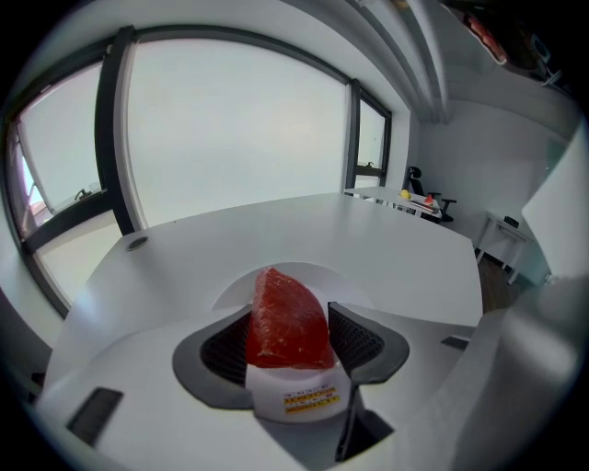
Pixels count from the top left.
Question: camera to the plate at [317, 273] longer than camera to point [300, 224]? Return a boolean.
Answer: False

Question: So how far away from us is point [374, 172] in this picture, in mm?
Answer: Approximately 1439mm

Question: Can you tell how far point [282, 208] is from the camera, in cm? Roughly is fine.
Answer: Approximately 43cm

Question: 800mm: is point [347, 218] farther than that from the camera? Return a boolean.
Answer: False

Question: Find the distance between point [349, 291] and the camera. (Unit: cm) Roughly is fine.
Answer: Approximately 14cm

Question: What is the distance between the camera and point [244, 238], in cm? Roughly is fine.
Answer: Approximately 27cm

